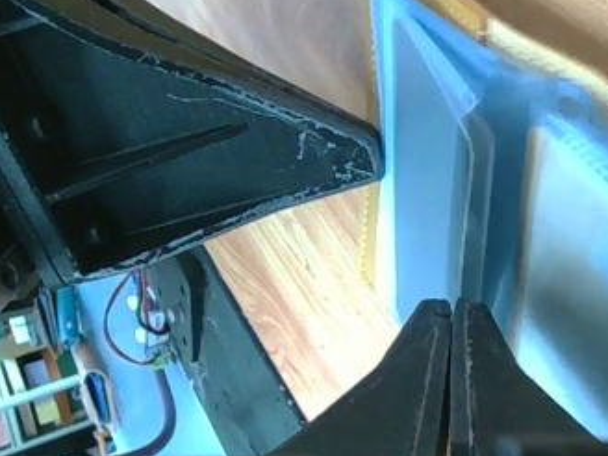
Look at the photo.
Query: In this picture, how far from the camera is the surface at x=475, y=243? Measure in cm. Reply in plain English.
Result: About 16.7 centimetres.
Query: Camera distance of the surface at x=256, y=104? Measure in cm. Reply in plain English.
Result: Depth: 19.6 centimetres.
Query: Let me check the distance from the surface at x=256, y=104 to the surface at x=164, y=188. Measure in cm. Reply in plain English.
Result: Roughly 3.3 centimetres in a straight line.
Query: At what distance from the camera does the surface at x=164, y=188 appear? Measure in cm. Reply in plain English.
Result: It's about 20.8 centimetres away.
Query: what depth is the surface at x=408, y=401 at
Measure in cm. Reply in plain English.
Result: Approximately 9.2 centimetres.
Query: From where the camera stands, is the surface at x=405, y=21 or the surface at x=130, y=291 closer? Reply in plain English.
Result: The surface at x=405, y=21 is the nearer one.
Query: Say how far the surface at x=475, y=243 is from the surface at x=408, y=401. Measure in cm. Reply in plain English.
Result: Around 8.0 centimetres.
